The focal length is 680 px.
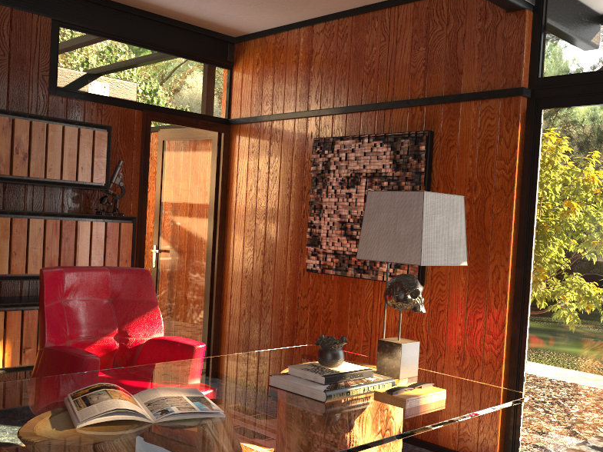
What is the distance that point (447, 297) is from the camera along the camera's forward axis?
3.73m

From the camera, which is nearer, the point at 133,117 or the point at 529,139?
the point at 529,139

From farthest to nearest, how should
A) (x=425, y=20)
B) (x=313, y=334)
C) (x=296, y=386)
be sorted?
1. (x=313, y=334)
2. (x=425, y=20)
3. (x=296, y=386)

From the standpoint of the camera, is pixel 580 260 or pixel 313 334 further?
pixel 313 334

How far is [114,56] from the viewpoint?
14.8 feet

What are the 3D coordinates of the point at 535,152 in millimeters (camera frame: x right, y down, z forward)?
(1197, -374, 3478)

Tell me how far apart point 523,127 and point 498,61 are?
1.24 ft

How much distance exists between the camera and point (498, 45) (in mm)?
3575

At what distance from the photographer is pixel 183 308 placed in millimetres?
5346

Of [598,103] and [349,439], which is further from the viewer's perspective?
[598,103]

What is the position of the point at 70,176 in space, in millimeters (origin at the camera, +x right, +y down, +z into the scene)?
(-1338, -286, 3970)

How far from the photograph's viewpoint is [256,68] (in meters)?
4.97

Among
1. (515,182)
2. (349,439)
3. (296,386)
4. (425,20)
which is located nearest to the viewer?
(349,439)

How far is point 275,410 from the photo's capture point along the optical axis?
2107mm

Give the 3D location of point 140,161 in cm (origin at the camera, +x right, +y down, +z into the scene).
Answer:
(-109, -44, 464)

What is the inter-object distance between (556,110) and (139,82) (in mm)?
2697

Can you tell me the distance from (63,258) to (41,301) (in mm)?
1016

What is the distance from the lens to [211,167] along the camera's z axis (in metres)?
5.20

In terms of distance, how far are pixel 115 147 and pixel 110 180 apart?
1.08ft

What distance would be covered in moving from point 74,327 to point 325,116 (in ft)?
6.96

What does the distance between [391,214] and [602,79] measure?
1.41 m

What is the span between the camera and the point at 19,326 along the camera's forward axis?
12.5 ft

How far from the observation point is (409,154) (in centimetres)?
389
